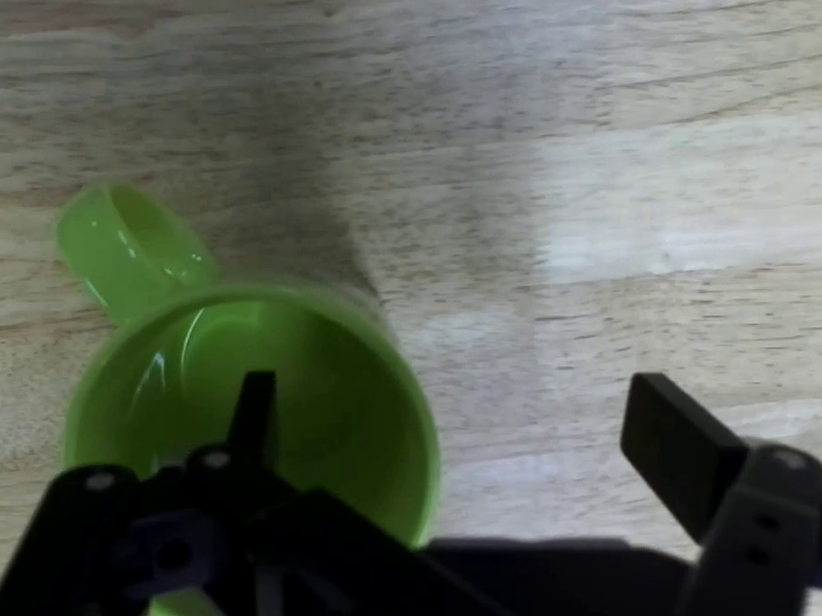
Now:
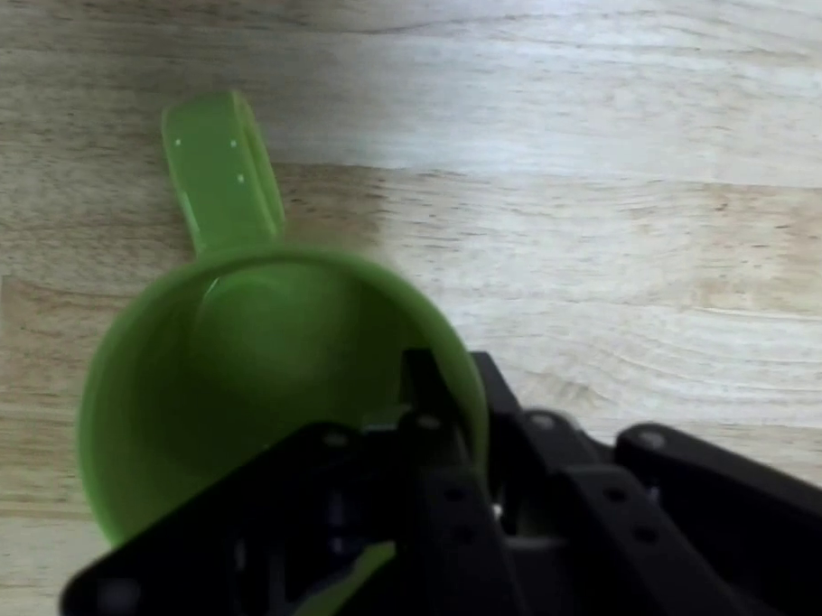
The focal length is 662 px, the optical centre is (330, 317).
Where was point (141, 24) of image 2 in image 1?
[420, 151]
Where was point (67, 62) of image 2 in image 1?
[339, 205]
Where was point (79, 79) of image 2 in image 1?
[354, 221]
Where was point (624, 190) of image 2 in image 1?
out of view
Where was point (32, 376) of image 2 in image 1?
hidden
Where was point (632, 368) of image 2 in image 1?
out of view
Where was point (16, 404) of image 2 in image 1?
hidden
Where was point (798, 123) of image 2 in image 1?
out of view
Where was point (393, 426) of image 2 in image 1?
on the gripper
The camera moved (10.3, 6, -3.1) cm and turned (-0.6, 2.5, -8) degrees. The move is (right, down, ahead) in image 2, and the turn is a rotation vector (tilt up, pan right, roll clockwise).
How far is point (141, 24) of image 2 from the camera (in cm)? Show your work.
In image 1: (420, 151)
Lens distortion: small
Without the rotation = (420, 151) rotated by (0.6, -2.5, 8) degrees = (414, 157)
Disparity in x = 414 - 141 = 273 px
Pixels from centre = 414 - 330 = 84 px
Depth = (focal length × move right - pixels from centre × move ahead) / disparity = (662 × 10.3 - 84 × (-3.1)) / 273 = (6818.6 - (-260.4)) / 273 = 7079 / 273 = 25.9 cm
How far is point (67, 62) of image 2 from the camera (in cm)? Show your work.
In image 1: (339, 205)
Lens distortion: small
Without the rotation = (339, 205) rotated by (0.6, -2.5, 8) degrees = (326, 198)
Disparity in x = 326 - 67 = 259 px
Pixels from centre = 326 - 330 = -4 px
Depth = (focal length × move right - pixels from centre × move ahead) / disparity = (662 × 10.3 - (-4) × (-3.1)) / 259 = (6818.6 - 12.4) / 259 = 6806.2 / 259 = 26.3 cm
